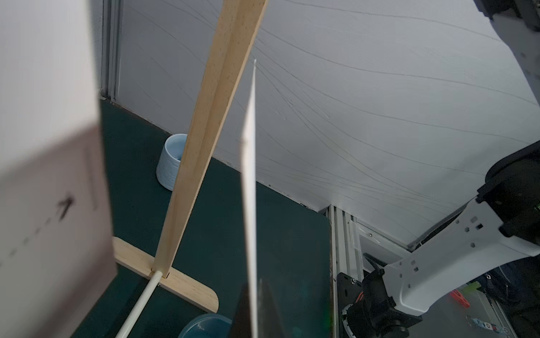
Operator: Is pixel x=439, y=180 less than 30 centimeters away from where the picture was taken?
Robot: No.
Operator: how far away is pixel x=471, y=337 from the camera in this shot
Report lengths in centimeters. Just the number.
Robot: 63.6
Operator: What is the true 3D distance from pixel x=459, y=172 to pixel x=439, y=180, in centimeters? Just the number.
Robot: 4.2
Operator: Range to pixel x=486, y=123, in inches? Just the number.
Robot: 21.0
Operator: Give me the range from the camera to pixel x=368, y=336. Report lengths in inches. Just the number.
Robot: 18.0
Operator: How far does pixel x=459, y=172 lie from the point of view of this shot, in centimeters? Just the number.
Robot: 60.7
